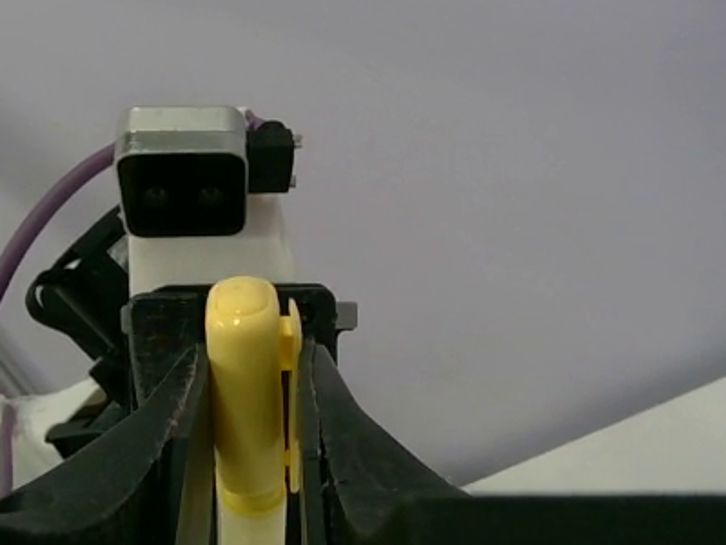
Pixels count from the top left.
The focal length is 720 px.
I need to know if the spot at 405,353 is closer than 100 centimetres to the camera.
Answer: Yes.
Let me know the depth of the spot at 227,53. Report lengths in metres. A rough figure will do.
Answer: 0.57 metres.
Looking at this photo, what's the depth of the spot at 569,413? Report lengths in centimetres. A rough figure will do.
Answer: 71 centimetres.
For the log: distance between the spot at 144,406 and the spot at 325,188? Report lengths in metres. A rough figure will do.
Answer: 0.55 metres.
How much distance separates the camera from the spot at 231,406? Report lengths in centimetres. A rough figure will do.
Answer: 13 centimetres.
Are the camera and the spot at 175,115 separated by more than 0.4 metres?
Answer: No.
